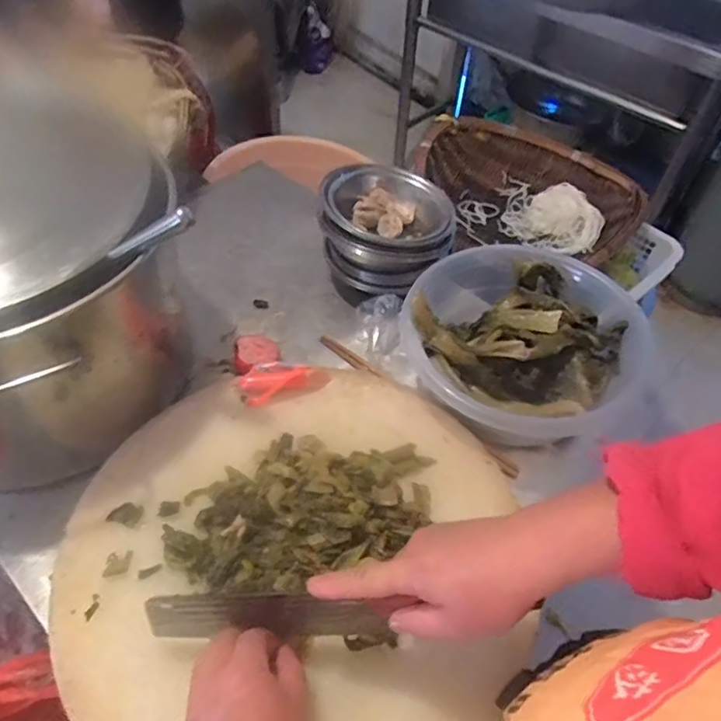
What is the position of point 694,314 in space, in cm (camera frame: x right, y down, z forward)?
(113.3, -15.7, 201.5)

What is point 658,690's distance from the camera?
25.2 centimetres

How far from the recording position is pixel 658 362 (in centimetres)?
162.3

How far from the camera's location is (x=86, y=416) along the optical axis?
59.0 cm

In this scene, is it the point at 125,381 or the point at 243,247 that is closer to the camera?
the point at 125,381

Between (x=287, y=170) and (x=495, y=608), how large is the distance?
45.87 inches

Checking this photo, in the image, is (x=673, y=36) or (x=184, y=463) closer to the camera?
(x=184, y=463)

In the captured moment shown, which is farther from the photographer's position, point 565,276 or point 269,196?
point 269,196

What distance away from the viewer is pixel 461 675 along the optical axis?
1.506 feet

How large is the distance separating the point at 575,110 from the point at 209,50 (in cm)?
114.2

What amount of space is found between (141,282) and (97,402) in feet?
0.421

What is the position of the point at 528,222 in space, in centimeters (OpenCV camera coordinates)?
(29.5, -24.2, 104.4)

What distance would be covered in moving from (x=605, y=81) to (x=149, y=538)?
5.446ft

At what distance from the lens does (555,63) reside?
1.666m

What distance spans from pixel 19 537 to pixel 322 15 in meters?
2.635

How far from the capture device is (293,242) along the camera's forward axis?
87.0 cm

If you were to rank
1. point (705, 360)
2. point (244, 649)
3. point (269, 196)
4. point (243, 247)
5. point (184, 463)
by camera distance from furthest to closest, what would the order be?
1. point (705, 360)
2. point (269, 196)
3. point (243, 247)
4. point (184, 463)
5. point (244, 649)

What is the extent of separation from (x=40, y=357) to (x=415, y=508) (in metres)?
0.367

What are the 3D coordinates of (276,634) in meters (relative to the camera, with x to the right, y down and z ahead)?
(-0.066, 0.215, 0.468)

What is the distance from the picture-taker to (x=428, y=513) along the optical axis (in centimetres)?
54.9

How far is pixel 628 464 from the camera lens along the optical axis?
1.144ft

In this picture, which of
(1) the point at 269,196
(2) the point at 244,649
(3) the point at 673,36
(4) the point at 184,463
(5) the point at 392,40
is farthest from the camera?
(5) the point at 392,40

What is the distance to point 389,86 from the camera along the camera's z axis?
2519mm
